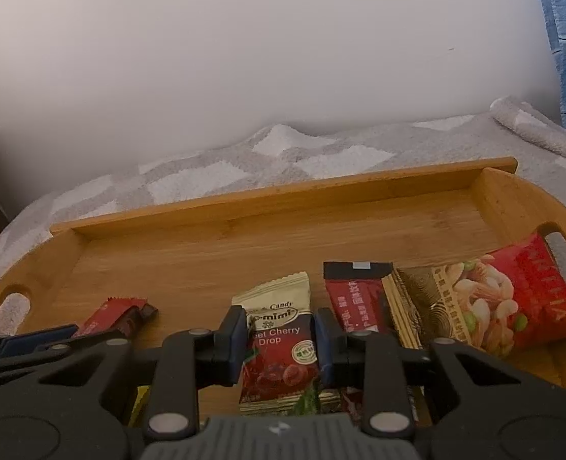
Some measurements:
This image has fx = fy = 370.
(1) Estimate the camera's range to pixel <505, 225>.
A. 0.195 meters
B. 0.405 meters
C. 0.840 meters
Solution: A
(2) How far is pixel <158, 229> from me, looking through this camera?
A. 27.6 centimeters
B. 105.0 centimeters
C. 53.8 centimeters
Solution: A
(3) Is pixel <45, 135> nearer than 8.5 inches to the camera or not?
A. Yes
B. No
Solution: B
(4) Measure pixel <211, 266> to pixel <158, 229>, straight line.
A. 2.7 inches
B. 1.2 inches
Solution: A
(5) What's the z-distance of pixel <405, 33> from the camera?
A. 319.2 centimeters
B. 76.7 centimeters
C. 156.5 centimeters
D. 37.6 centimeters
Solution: D
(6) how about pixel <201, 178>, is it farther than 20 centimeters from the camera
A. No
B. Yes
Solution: B
